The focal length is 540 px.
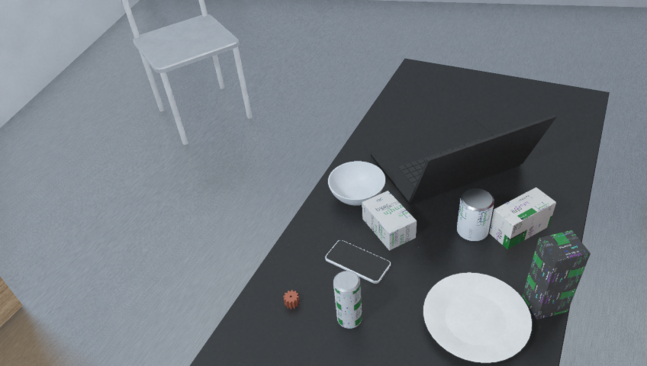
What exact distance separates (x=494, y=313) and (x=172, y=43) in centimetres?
216.5

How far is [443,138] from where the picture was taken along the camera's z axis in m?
1.557

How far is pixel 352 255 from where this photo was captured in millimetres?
1270

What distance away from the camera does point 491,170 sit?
1405 millimetres

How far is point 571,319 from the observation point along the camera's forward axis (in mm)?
1911

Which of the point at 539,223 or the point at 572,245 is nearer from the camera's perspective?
the point at 572,245

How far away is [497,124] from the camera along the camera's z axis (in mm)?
1604

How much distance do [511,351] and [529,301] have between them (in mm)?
131

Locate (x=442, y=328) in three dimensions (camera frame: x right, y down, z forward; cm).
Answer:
(24.5, 29.8, 110.8)

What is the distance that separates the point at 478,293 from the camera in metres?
1.167

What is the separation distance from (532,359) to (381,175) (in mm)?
569

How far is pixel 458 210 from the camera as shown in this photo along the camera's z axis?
4.465ft

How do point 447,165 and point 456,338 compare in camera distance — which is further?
point 447,165

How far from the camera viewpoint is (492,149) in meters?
1.282

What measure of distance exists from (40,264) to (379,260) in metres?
1.711

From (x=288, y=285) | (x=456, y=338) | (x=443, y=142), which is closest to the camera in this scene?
(x=456, y=338)

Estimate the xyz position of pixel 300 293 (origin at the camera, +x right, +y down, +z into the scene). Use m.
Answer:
(-0.050, 0.247, 1.211)

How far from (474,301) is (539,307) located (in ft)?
0.426

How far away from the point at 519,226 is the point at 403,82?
75.4 cm

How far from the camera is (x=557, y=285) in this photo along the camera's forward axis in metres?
1.044

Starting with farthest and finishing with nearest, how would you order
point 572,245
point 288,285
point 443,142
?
point 443,142 > point 288,285 > point 572,245

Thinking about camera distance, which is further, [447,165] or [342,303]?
[447,165]

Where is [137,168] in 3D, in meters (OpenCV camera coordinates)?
(-0.938, -0.071, 2.728)
